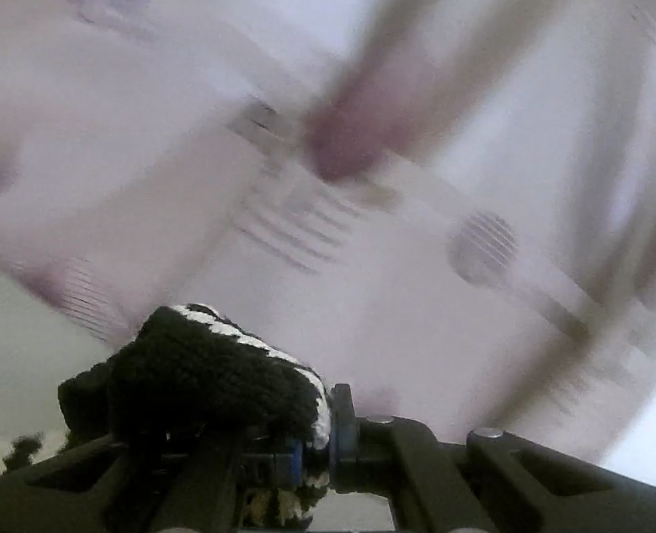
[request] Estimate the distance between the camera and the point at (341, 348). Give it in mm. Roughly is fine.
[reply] 532
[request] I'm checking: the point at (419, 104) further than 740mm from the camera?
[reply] nope
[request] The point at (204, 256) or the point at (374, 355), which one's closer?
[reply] point at (204, 256)
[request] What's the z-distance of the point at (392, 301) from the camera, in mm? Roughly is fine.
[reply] 519
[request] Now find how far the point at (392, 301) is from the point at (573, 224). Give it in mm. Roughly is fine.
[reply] 225
